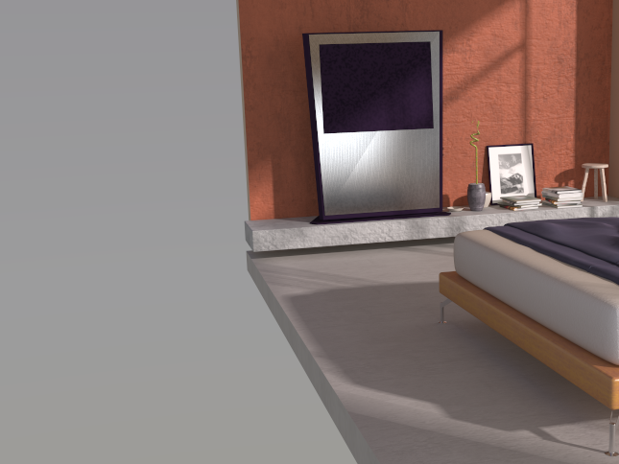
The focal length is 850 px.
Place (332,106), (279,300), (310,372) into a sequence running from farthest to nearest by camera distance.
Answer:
1. (332,106)
2. (279,300)
3. (310,372)

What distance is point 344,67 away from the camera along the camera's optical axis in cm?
711

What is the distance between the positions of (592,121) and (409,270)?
9.21ft

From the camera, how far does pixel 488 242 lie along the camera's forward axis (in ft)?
14.9

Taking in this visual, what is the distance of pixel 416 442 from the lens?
3385 mm

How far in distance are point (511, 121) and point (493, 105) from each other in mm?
234

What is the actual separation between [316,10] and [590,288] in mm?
4628

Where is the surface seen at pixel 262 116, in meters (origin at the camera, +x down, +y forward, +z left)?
(-1.01, 7.46, 0.41)

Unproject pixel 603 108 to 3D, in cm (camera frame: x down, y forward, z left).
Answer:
(-118, 804, -280)

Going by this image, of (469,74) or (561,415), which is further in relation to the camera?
(469,74)

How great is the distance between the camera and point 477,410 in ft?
12.1

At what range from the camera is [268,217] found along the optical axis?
300 inches

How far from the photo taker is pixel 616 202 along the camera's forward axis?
25.3ft

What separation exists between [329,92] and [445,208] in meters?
1.60

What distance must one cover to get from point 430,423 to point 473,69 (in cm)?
486

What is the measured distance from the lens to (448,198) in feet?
25.9

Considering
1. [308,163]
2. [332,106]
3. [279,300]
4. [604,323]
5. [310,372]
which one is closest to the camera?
[604,323]

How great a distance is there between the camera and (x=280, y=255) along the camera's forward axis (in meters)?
7.34

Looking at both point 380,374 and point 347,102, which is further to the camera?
point 347,102

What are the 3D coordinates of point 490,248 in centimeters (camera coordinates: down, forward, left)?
(9, 439, -94)

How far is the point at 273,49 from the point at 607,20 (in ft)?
10.4

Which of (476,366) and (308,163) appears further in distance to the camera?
(308,163)

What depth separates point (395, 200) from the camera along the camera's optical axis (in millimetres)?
7301
